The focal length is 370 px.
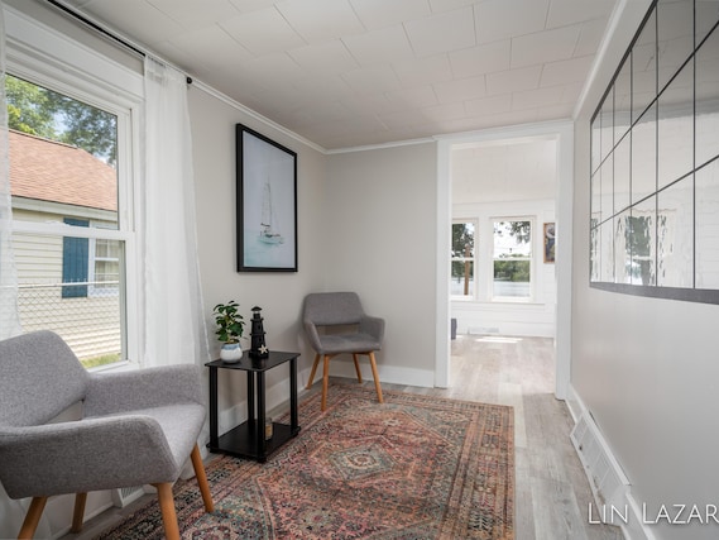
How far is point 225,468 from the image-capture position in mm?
2074

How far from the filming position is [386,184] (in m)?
3.64

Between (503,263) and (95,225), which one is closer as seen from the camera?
(95,225)

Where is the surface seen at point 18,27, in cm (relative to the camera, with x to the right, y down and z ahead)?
(-136, -97, 150)

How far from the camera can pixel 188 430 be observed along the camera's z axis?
4.86 ft

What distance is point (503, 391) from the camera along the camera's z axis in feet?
11.0

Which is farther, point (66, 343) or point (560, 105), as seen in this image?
point (560, 105)

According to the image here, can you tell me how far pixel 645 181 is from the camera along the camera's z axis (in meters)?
1.43

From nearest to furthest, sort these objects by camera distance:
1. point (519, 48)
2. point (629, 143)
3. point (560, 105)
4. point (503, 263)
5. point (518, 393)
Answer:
point (629, 143)
point (519, 48)
point (560, 105)
point (518, 393)
point (503, 263)

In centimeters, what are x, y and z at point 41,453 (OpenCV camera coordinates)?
(-99, 57, 117)

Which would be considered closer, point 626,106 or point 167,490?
point 167,490

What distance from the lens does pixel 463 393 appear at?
10.8 feet

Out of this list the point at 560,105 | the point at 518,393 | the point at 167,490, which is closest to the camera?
the point at 167,490

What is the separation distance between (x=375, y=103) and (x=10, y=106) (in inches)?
78.7

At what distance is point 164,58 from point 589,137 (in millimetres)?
2643

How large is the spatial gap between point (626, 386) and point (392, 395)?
1.91 metres

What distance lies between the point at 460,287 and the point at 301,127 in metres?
4.68

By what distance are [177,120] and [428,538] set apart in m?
2.44

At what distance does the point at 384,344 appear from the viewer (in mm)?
3649

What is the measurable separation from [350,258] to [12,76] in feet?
8.87

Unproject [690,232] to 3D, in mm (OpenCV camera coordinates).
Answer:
(949, -109, 1064)

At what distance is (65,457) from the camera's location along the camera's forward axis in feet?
3.89

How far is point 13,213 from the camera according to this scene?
1550 millimetres
